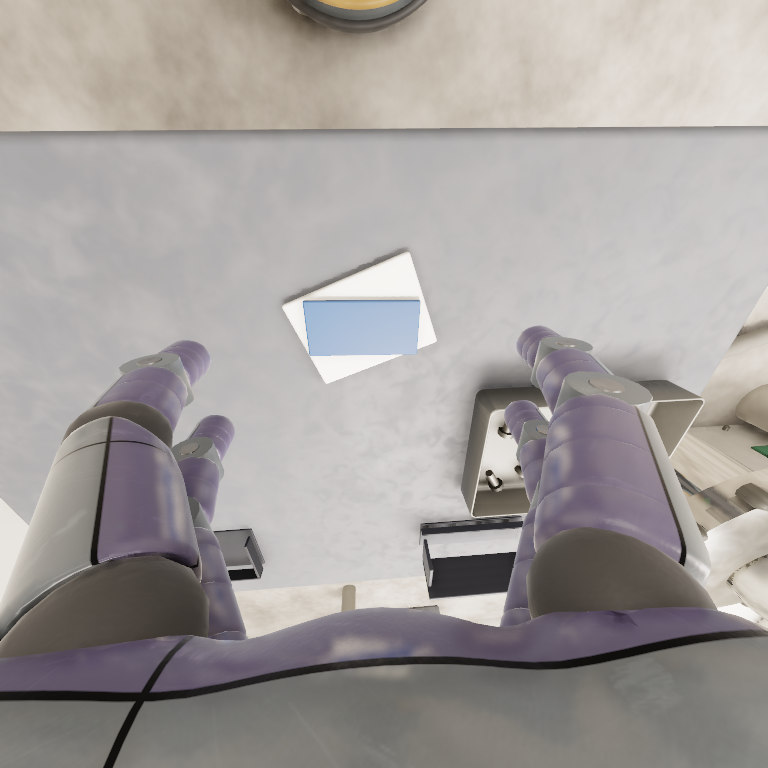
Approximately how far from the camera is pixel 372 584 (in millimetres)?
2070

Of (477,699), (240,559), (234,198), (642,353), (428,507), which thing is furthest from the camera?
(240,559)

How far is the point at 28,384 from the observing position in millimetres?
315

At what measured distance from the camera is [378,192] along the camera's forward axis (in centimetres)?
25.0

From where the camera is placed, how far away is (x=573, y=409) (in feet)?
0.247

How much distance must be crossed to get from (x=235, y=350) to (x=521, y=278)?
1.052 feet

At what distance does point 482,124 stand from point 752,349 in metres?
1.616

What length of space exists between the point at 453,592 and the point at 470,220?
1.665ft

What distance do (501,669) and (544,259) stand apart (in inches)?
13.40

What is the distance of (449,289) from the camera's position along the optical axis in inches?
11.61

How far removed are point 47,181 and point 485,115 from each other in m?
1.059

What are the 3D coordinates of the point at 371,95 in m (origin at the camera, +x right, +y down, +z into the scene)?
(-0.036, -0.830, 0.801)

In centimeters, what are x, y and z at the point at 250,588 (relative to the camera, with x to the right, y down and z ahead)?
(-26.1, 40.0, 54.4)

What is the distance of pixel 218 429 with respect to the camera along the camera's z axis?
0.482 ft

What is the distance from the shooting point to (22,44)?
713mm

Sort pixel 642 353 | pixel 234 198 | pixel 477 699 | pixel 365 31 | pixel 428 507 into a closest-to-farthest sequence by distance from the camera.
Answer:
pixel 477 699
pixel 234 198
pixel 642 353
pixel 428 507
pixel 365 31

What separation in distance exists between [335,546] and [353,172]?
0.542 meters

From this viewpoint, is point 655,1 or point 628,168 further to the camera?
point 655,1

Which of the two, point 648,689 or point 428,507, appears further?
point 428,507

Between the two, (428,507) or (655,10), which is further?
(655,10)

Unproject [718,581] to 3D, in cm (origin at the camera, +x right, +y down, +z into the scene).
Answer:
(71.5, 42.2, 59.5)

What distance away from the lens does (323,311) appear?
284 millimetres

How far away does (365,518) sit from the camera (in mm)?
466
